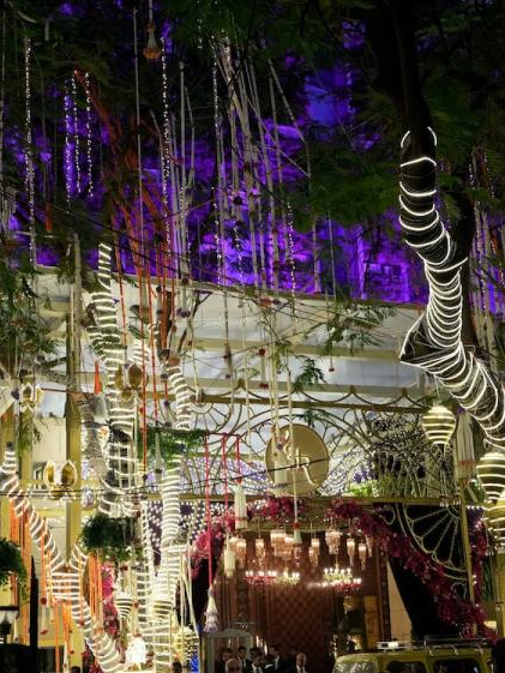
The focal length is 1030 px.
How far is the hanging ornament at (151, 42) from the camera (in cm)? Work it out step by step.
Edges: (153, 27), (147, 60)
Physical size ≈ 19.4 cm
Size in the image = √((153 - 147)² + (60 - 27)²) = 34 px
Depth = focal length · physical size / size in the image = 1030 · 19.4 / 34 = 587.7 cm
